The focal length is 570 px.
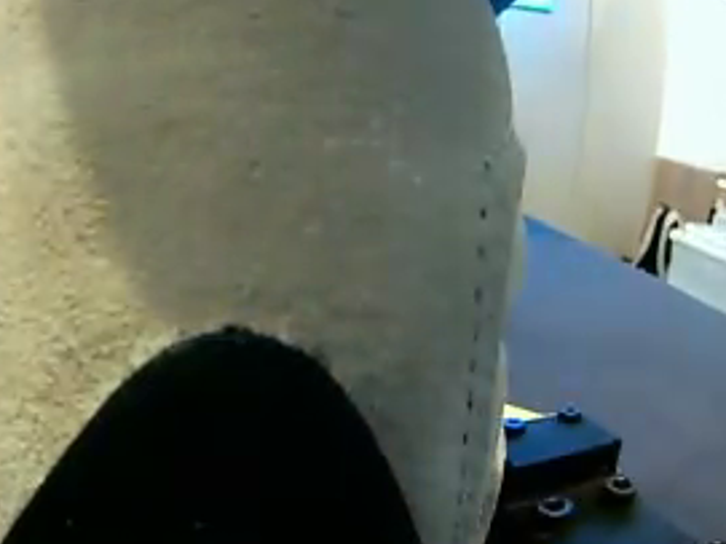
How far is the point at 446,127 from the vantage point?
2.51 inches

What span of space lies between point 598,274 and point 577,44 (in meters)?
2.351

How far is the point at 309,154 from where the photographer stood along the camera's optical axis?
5.7 cm

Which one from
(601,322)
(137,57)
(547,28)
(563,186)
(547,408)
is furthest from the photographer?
(563,186)

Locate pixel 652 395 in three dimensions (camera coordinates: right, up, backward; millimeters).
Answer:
(123, -55, -212)

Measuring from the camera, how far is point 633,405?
204 millimetres

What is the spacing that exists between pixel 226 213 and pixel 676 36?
134.95 inches

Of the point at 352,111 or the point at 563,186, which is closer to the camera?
the point at 352,111

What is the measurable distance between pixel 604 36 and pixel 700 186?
0.910 metres

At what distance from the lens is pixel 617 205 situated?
2806mm

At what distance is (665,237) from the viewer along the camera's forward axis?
2.551 meters

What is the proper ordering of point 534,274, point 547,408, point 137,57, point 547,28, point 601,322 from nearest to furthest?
point 137,57 → point 547,408 → point 601,322 → point 534,274 → point 547,28

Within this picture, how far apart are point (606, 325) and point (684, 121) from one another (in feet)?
10.071

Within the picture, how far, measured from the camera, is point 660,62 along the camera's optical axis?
2.684m

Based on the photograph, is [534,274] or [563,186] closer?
[534,274]

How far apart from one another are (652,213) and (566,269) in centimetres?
293.6

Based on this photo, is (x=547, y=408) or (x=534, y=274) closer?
(x=547, y=408)

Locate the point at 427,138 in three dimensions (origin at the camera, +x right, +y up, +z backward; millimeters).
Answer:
(8, 15, -62)

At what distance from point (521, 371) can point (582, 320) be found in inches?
3.11

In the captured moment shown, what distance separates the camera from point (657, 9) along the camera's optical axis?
8.403 feet

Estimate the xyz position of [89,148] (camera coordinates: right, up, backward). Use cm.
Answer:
(-2.7, 1.2, -5.1)

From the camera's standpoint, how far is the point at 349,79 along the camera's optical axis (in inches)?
2.26

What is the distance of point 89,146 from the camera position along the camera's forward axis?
0.051 meters
